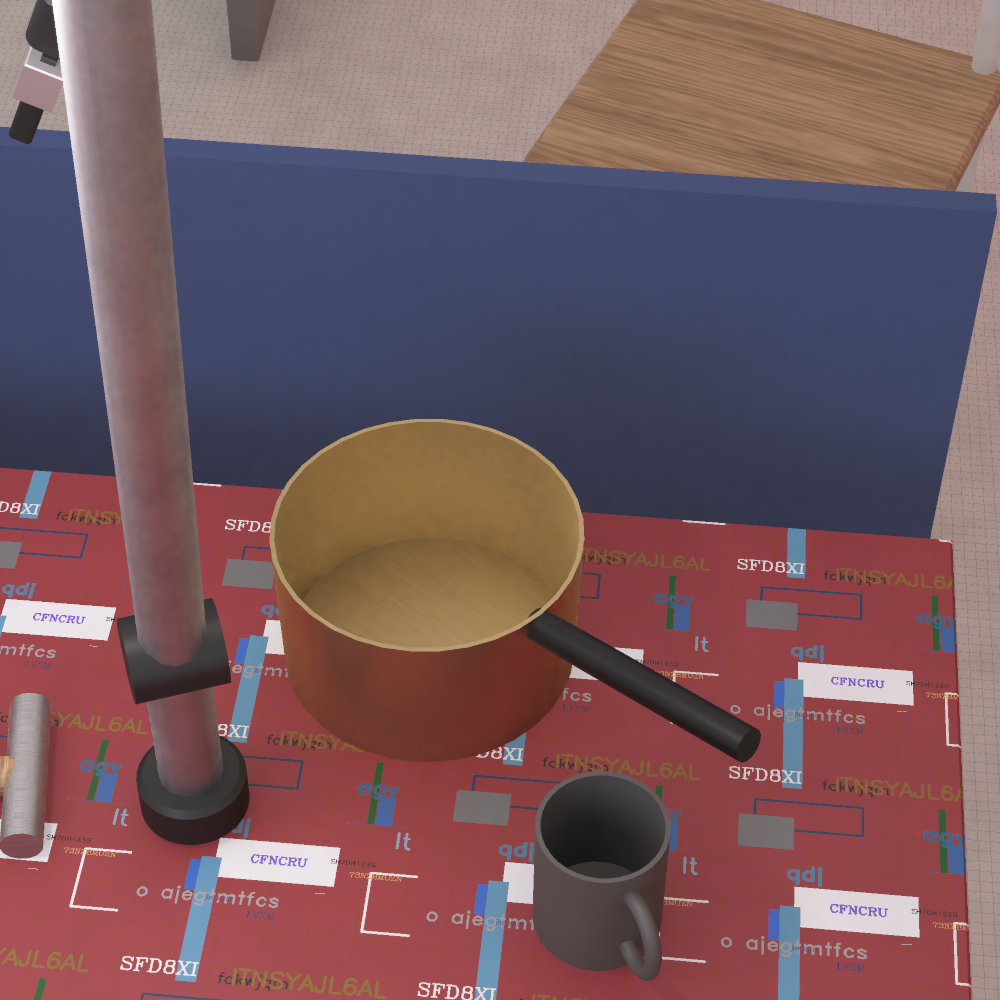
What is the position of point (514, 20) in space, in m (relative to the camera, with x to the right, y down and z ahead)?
(0.021, -0.710, 3.558)

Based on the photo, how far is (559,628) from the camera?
4.816 ft

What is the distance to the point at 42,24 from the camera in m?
1.385

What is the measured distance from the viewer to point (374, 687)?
1.494m

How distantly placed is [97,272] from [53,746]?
0.538 metres

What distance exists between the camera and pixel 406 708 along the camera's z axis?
1503 mm

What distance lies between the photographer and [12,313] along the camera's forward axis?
1.817 metres

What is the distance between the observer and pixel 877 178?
2.593 metres

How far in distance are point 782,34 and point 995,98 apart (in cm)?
25.6

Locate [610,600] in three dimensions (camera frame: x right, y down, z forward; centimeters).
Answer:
(7.5, 6.9, 163.9)

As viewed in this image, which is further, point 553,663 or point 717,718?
point 553,663

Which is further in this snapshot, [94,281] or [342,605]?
[342,605]

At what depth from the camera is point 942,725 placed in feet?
5.144

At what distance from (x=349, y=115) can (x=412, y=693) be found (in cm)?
202.9

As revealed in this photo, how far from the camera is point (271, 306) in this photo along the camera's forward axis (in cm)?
178.5

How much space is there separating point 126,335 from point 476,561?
568 mm

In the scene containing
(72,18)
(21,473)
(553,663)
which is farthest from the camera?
(21,473)

